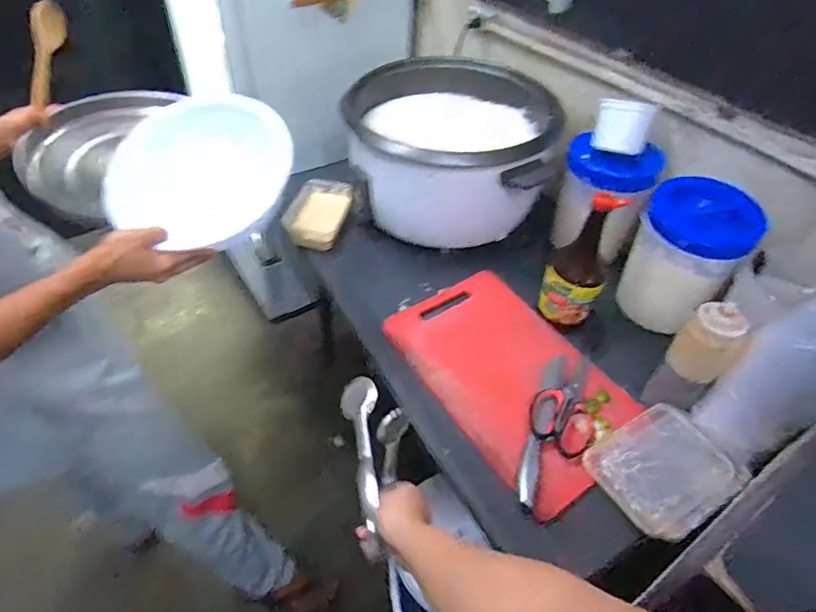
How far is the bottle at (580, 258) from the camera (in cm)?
85.5
